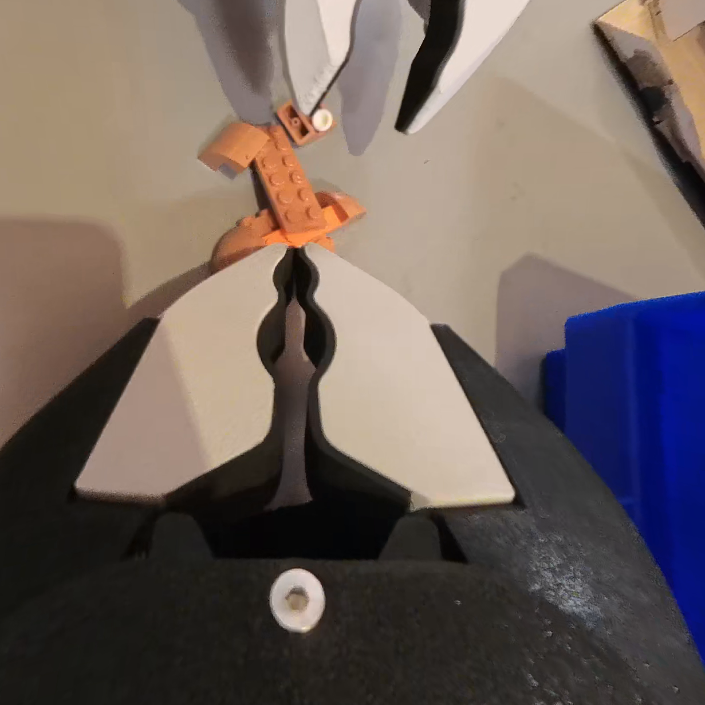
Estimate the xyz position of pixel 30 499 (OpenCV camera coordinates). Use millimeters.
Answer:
(-44, 19, 62)

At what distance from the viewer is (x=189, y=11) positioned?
5.94 inches

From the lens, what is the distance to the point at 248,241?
0.476ft

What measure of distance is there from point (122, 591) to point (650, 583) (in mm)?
62

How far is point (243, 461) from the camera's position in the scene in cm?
7.1

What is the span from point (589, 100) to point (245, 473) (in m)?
0.286

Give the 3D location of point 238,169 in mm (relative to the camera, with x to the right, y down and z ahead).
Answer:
(-40, -64, 147)

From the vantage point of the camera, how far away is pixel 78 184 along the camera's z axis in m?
0.131

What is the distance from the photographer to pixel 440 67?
0.132m

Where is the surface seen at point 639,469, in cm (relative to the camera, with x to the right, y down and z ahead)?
(8.4, 3.2, 16.0)

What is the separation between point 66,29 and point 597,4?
0.302 meters

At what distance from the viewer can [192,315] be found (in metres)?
0.093

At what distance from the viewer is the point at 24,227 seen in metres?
0.124

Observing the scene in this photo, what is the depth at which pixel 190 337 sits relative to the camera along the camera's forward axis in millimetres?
88

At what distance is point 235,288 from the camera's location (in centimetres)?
10.2

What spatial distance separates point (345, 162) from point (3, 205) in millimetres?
122
